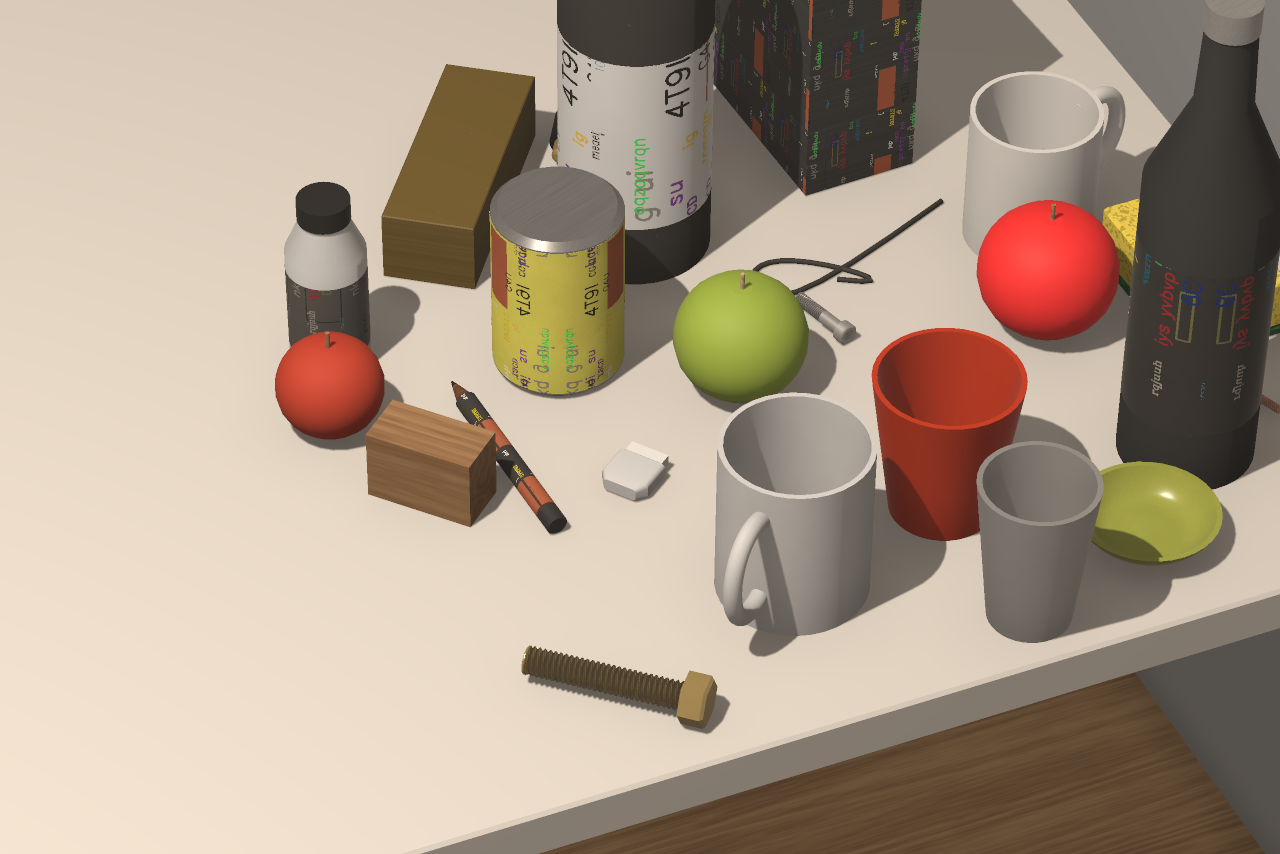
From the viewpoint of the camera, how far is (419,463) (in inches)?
97.13

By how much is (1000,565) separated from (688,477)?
21.0 cm

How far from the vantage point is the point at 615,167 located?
258.1cm

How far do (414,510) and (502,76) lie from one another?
334mm

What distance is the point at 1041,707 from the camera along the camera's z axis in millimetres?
3531

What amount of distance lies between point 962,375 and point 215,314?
0.436 meters

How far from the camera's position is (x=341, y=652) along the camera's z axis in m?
2.408

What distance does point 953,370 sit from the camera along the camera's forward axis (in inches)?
97.59

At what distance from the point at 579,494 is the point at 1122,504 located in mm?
294

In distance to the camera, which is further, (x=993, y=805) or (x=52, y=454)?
(x=993, y=805)

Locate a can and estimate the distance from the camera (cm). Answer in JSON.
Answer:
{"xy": [557, 280], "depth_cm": 250.2}

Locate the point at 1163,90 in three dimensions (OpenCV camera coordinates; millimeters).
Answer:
(368, -236, 3240)

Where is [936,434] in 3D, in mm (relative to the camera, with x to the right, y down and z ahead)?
(155, 4, 2410)

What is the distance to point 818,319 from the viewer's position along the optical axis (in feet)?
8.542

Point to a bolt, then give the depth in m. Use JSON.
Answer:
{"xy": [827, 319], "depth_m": 2.599}

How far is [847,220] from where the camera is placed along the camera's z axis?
268.0cm

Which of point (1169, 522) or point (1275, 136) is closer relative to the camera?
point (1169, 522)

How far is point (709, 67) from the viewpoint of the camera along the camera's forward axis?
2.569m
